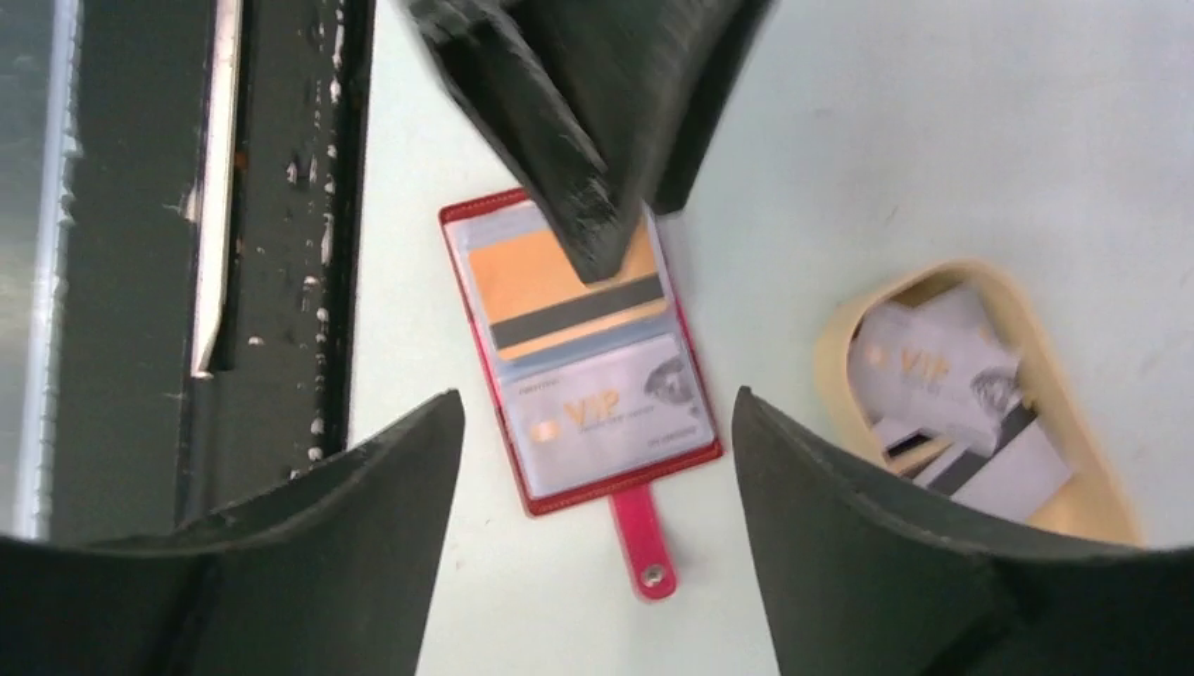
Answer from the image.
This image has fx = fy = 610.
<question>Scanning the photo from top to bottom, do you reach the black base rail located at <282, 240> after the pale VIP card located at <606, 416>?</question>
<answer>No.</answer>
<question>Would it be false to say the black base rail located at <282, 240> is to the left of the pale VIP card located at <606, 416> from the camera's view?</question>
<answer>No.</answer>
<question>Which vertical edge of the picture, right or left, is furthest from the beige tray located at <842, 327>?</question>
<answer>Left.</answer>
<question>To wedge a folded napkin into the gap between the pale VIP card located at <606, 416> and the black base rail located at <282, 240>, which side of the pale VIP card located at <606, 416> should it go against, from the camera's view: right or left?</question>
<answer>Left.</answer>
